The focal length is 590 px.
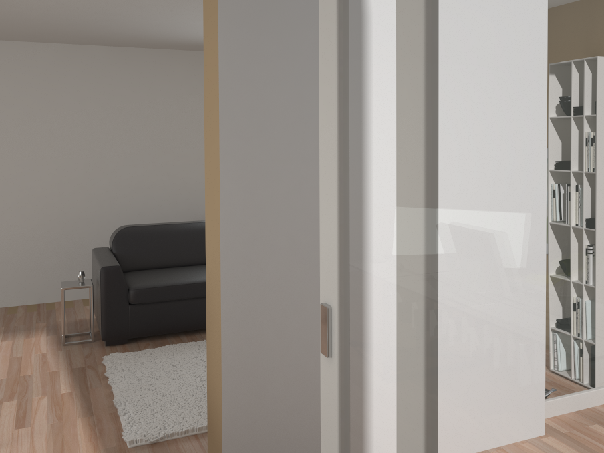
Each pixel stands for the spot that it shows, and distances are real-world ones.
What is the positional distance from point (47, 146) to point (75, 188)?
1.67 feet

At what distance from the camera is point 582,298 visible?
99cm

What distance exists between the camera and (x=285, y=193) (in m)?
2.61

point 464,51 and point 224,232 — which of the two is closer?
point 464,51

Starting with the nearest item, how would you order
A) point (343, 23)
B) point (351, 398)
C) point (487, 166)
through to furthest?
point (487, 166) → point (343, 23) → point (351, 398)

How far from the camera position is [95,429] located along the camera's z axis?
11.3 feet

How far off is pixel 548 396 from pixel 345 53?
3.38 ft

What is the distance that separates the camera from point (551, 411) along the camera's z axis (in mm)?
1080

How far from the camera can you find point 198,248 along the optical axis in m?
5.54

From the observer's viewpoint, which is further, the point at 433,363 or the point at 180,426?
the point at 180,426

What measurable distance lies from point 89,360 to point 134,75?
9.94ft

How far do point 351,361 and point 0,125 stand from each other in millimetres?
5135

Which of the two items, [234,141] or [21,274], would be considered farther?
[21,274]

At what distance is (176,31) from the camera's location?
5118 mm

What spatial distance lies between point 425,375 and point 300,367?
4.57ft

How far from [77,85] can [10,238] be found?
165 centimetres

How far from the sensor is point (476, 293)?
123 cm

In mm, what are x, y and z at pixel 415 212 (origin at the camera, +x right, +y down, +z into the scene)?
(270, -35, 1404)

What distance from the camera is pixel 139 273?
204 inches

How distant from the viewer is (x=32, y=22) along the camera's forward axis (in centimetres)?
468

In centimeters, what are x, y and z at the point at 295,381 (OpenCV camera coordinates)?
(-3, 69, 275)

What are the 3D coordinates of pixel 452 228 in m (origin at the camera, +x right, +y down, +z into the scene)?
(0.32, 0.00, 1.28)

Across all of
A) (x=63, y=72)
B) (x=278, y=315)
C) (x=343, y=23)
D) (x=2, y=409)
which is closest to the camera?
(x=343, y=23)
